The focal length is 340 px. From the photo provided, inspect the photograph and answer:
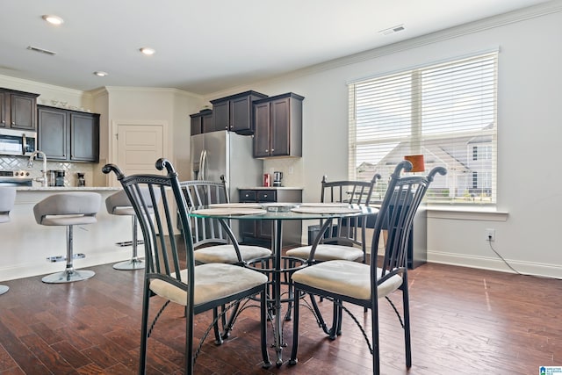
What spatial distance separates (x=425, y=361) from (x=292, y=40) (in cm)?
367

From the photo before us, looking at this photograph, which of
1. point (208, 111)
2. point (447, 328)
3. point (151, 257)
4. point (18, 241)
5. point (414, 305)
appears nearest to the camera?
point (151, 257)

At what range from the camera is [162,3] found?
3.32m

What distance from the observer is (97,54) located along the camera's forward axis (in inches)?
181

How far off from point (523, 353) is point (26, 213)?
4.06 meters

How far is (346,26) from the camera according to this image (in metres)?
3.77

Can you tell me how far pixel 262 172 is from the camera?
5.66 metres

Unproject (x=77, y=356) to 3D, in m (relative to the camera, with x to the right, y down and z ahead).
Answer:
(-1.05, 0.88, 1.75)

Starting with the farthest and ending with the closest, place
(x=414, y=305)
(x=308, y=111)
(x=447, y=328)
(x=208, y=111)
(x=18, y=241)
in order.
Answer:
(x=208, y=111) > (x=308, y=111) > (x=18, y=241) > (x=414, y=305) > (x=447, y=328)

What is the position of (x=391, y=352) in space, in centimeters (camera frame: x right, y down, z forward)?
(59, 88, 179)

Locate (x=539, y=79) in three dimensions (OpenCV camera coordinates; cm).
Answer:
(256, -107, 333)

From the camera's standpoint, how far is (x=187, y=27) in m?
3.81

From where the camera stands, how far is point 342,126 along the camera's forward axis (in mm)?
4746

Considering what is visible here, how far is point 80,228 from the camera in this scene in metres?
3.63

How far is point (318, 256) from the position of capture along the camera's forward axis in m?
2.17

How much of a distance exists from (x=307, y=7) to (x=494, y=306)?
10.2 feet

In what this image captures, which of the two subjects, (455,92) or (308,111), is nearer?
(455,92)

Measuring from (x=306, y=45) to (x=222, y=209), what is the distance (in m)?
3.04

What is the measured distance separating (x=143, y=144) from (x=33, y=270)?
328 centimetres

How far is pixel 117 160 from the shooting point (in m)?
6.07

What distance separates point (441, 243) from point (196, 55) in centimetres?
398

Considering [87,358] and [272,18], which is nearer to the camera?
[87,358]

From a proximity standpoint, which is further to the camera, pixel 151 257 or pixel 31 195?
pixel 31 195
